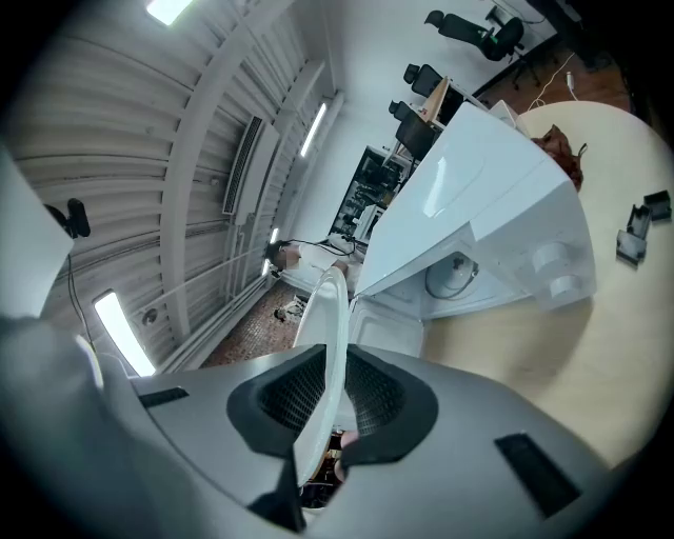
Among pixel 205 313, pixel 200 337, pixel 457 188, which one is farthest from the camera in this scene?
pixel 205 313

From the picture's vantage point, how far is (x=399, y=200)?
1.225 feet

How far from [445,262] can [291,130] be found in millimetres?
3667

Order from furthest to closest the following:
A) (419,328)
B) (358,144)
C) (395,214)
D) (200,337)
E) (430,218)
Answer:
(358,144) → (200,337) → (419,328) → (395,214) → (430,218)

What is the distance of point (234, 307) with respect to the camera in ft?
10.18

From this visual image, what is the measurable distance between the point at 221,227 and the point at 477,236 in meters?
3.10

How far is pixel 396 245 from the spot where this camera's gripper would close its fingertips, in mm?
243

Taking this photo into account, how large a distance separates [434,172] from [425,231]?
0.13 m

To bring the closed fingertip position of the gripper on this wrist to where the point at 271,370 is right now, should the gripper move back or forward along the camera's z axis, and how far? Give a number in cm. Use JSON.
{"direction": "back", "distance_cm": 3.8}

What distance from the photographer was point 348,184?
12.690 feet

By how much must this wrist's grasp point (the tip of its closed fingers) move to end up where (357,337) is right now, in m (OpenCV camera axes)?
(0.069, 0.128, 0.277)

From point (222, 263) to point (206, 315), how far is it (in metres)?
1.21

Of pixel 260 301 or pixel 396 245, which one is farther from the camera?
pixel 260 301

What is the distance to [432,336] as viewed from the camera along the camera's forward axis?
15.80 inches

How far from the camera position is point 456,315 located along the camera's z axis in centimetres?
35.0

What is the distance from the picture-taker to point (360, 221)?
287.9cm

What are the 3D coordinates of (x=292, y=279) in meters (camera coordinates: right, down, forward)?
(-1.283, 0.397, 4.856)

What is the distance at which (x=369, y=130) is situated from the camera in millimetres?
3227

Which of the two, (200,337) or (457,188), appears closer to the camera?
(457,188)

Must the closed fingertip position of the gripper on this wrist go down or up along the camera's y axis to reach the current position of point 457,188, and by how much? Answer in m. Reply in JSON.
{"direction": "up", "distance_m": 0.151}

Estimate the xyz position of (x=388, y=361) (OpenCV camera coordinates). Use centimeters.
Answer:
(3.0, 5.3, 7.8)

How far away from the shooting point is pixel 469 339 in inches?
11.14

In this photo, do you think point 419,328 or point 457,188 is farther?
point 419,328

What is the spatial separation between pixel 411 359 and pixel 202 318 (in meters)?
3.73

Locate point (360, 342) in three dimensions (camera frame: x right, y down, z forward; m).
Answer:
(0.072, 0.199, 0.390)

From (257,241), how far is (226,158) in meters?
2.11

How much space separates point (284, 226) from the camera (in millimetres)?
4085
